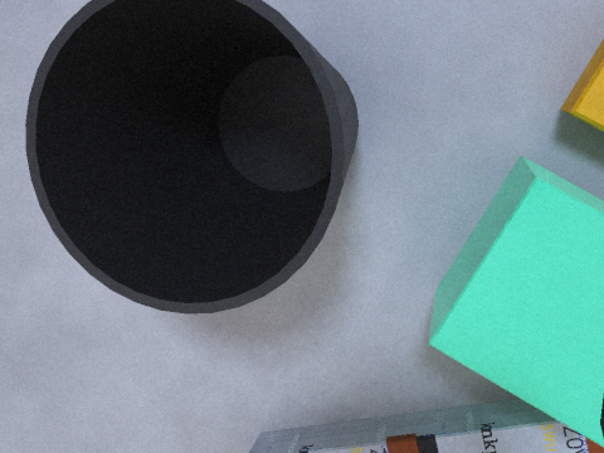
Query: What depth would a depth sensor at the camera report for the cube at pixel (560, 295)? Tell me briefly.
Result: The range from the camera to the cube at pixel (560, 295) is 215 millimetres.
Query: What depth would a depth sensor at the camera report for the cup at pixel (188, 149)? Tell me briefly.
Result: The range from the camera to the cup at pixel (188, 149) is 264 millimetres.
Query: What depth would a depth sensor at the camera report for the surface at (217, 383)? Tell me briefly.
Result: The range from the camera to the surface at (217, 383) is 318 millimetres.
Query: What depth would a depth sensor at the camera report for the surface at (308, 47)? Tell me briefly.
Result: The range from the camera to the surface at (308, 47) is 166 millimetres.
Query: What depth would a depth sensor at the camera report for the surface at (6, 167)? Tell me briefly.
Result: The range from the camera to the surface at (6, 167) is 319 millimetres.
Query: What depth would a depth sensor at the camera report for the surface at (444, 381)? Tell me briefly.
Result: The range from the camera to the surface at (444, 381) is 294 millimetres.
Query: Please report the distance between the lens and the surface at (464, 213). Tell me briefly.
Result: The distance between the lens and the surface at (464, 213) is 278 millimetres.
